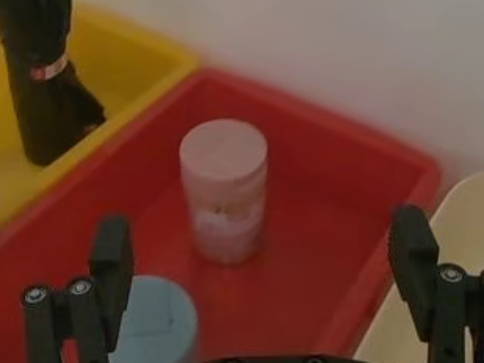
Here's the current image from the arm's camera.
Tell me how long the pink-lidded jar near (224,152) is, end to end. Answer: Approximately 0.090 metres
